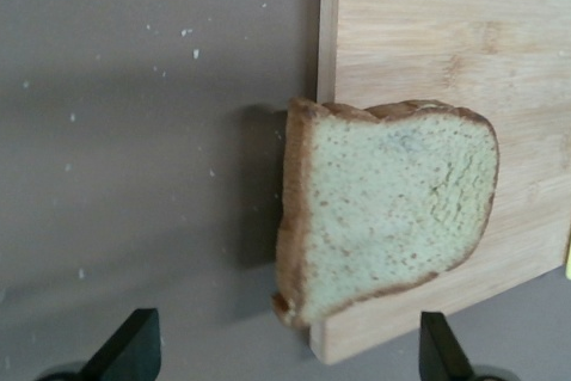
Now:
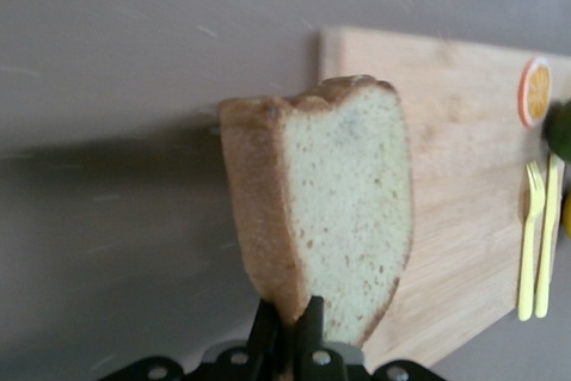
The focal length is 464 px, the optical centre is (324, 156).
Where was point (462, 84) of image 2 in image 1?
[505, 8]
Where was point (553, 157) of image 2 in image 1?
out of view
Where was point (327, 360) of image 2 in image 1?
on the gripper
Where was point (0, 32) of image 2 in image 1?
out of view
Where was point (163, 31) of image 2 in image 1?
out of view
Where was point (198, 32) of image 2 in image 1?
out of view
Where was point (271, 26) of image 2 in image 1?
out of view
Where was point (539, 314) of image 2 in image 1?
out of view
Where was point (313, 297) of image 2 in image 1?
moved
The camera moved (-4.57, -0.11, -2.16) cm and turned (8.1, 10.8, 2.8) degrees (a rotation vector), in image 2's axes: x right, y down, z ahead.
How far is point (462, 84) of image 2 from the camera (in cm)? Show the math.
In image 1: (505, 8)
Lens distortion: small
With the camera's turn undone = (505, 8) rotated by (-8.1, -10.8, -2.8) degrees = (401, 77)
Shift in x = 401 - 462 = -61 px
Pixels from centre = 401 - 324 = 77 px
Depth = (focal length · move right - pixels from centre · move ahead) / shift = (464 · (-4.57) - 77 · (-2.16)) / (-61) = (-2120.48 - (-166.32)) / (-61) = -1954.16 / (-61) = 32.0 cm
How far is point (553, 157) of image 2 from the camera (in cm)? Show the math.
In image 1: out of view, so can't triangulate
Depth ≈ 44.0 cm
